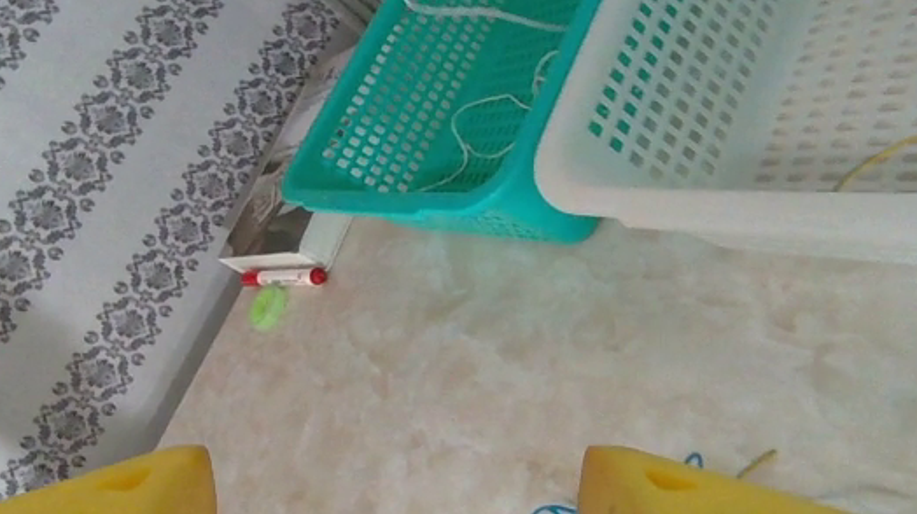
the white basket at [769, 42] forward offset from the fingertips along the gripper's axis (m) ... 0.309
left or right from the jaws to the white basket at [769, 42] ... right
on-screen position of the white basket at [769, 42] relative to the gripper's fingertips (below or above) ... above
